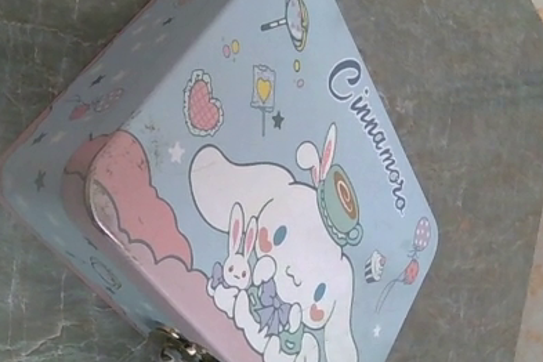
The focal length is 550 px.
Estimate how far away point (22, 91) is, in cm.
20.4
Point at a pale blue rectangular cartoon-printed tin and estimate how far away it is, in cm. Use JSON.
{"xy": [217, 176], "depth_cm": 17.1}
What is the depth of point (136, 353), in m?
0.248
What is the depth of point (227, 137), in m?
0.173
